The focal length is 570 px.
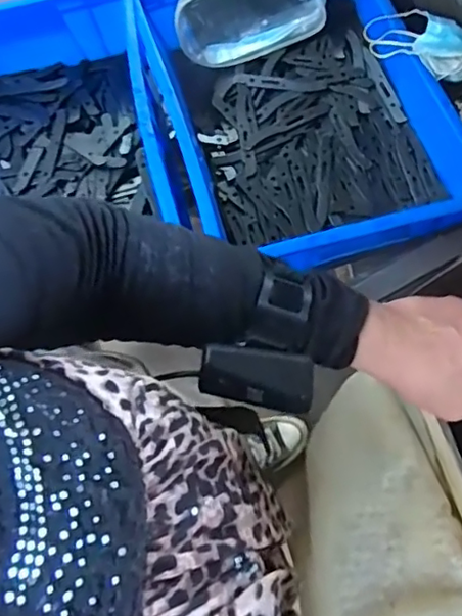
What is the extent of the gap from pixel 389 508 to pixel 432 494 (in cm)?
5.0

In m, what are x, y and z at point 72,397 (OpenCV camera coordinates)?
(-0.065, 0.033, 0.268)

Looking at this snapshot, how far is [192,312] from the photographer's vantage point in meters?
0.374

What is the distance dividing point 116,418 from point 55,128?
58.1 centimetres

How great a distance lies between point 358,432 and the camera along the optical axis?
58.9 cm

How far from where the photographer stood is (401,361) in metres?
0.404

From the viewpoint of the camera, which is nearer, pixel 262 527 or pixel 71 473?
pixel 71 473

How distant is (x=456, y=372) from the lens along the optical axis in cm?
39.4

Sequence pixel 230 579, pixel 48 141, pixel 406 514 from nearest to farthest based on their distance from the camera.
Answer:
pixel 230 579, pixel 406 514, pixel 48 141

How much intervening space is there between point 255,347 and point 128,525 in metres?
0.159

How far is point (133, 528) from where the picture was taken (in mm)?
243

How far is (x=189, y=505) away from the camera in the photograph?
25.5cm

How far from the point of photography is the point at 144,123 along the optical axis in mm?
621

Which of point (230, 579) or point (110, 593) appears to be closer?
point (110, 593)

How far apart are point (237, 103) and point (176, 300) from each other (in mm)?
437

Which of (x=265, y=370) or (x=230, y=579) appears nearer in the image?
(x=230, y=579)

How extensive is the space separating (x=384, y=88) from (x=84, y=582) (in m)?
0.635

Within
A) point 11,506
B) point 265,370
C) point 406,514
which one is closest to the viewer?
point 11,506

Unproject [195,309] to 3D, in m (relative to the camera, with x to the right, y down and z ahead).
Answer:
(-0.020, -0.003, 0.372)

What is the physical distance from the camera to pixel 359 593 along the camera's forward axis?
22.98 inches

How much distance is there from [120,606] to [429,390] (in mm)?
247

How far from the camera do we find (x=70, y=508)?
0.776ft

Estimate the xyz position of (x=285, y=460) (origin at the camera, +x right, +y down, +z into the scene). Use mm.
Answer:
(119, 285, 1247)
